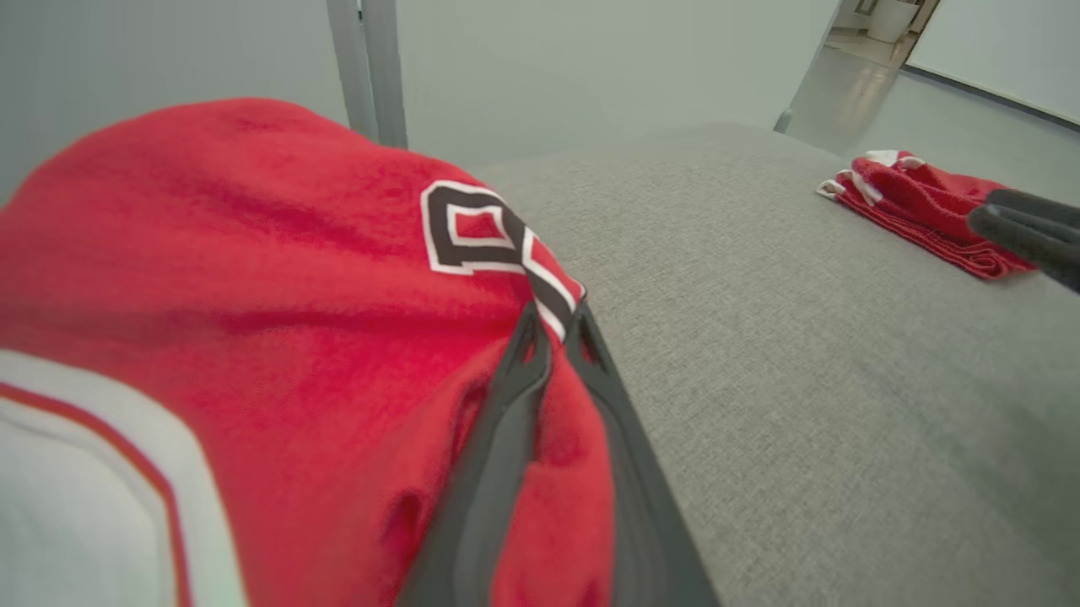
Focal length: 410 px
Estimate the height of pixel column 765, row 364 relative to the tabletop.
It's 0 centimeters up.

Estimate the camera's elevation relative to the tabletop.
The camera is at 14 centimeters.

